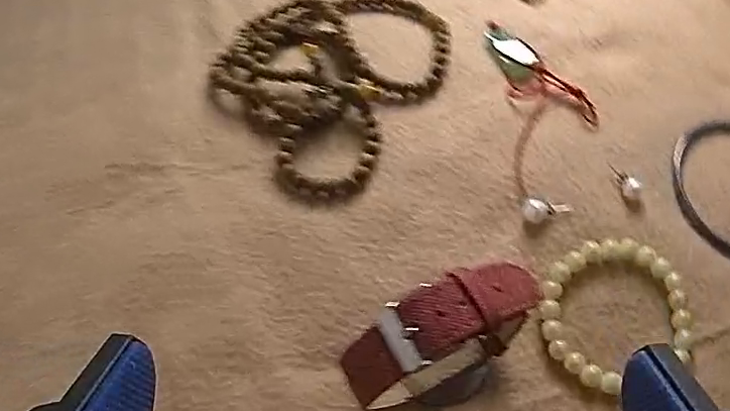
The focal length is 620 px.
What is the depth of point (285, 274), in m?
0.229
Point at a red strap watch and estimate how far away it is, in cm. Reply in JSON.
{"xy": [466, 319], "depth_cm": 16.3}
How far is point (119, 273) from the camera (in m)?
0.231
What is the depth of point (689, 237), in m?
0.227
